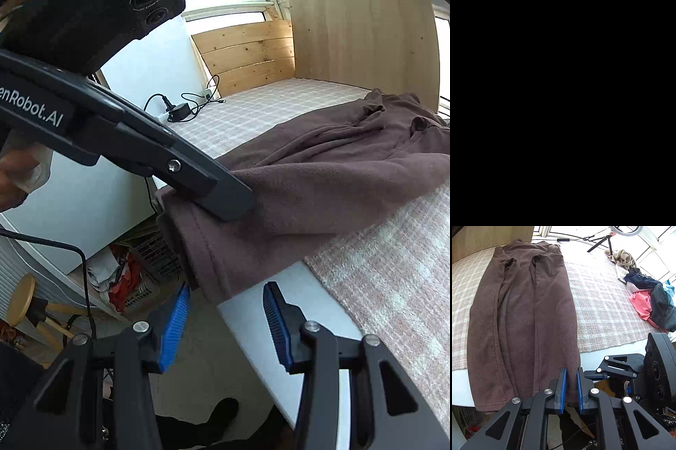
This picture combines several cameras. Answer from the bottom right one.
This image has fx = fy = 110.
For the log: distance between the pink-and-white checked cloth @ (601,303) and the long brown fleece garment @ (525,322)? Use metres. 0.207 metres.
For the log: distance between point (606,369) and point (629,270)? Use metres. 0.656 metres.
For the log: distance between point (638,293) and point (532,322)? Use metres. 0.423 metres.
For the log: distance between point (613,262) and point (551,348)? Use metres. 0.648 metres.
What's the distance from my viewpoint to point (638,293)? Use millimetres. 332 millimetres.
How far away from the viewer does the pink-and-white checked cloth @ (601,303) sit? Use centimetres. 27.4 centimetres.
